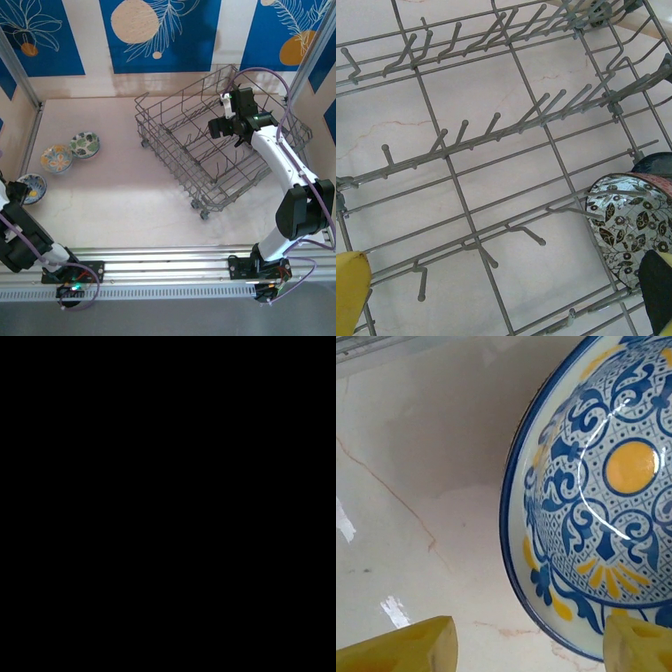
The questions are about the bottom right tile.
(1) Hey, which is nearer the camera, the counter at 372,513 or the point at 391,665?
Solution: The point at 391,665.
(2) If you measured from the camera, would the point at 374,664 or the point at 616,607 be closer?
Solution: The point at 374,664.
(3) the depth at the point at 602,393?
Solution: ~12.4 cm.
(4) Camera distance of the blue-and-yellow bowl at 657,469?
Solution: ~14.2 cm.
